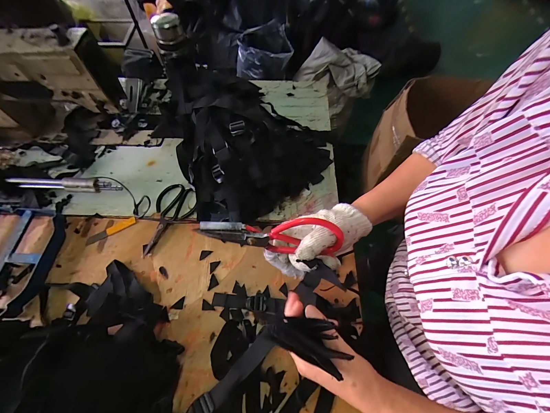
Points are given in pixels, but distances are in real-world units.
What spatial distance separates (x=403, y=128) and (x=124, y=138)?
93.8 cm

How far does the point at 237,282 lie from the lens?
510 mm

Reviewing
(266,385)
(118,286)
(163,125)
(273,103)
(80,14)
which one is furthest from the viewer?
(80,14)

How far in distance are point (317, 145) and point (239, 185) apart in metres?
0.282

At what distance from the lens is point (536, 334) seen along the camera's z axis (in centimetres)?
17.2

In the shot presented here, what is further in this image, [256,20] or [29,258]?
[256,20]

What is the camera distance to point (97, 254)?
52.5 centimetres

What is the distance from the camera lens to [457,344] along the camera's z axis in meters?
0.218

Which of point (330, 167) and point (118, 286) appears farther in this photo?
point (330, 167)

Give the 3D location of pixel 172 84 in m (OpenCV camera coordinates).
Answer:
(-0.240, -0.286, 0.574)

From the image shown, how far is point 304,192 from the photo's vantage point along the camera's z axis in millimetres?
597

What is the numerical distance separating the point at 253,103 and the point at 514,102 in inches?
18.42

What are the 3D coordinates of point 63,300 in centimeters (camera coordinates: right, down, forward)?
(-40.9, 18.2, 47.5)

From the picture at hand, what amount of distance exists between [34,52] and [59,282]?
454 mm

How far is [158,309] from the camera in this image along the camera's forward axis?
18.73 inches

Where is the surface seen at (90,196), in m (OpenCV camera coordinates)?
(-0.436, -0.023, 0.579)

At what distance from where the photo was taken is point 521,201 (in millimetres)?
180

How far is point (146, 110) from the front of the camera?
698 millimetres

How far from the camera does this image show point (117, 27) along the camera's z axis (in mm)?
1271

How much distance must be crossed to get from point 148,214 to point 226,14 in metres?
1.237

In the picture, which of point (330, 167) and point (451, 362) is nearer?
point (451, 362)

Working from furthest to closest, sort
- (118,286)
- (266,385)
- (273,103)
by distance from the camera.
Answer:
1. (273,103)
2. (118,286)
3. (266,385)

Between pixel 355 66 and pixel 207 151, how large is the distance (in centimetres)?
104.5
